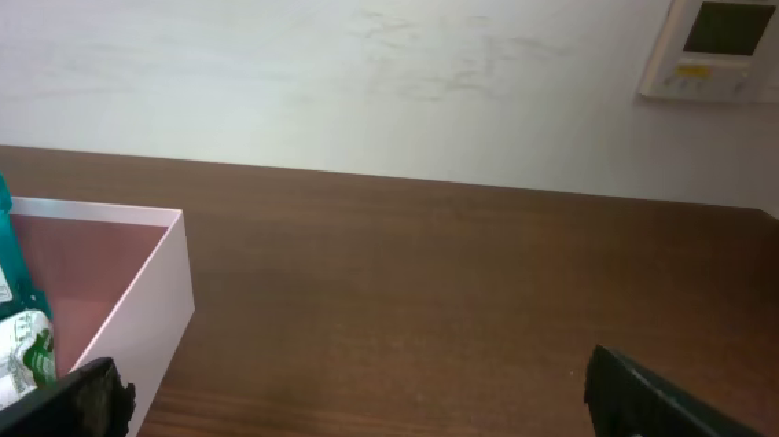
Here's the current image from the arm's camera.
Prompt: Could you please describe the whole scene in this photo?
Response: A brown wooden surface fills most of the view, with a pale, slightly scuffed wall behind it. At the left edge is part of an open white box with a pinkish inside, holding teal and green-and-white packaging. A white panel with a dark screen is on the wall at the upper right, and two dark gripper fingers show at the bottom.

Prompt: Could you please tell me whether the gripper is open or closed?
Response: Open

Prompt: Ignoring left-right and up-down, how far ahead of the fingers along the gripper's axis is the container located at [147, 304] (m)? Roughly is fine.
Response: roughly 0.15 metres

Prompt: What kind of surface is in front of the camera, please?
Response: A brown wooden surface

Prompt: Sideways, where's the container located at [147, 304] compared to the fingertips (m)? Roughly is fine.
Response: left 0.11 metres

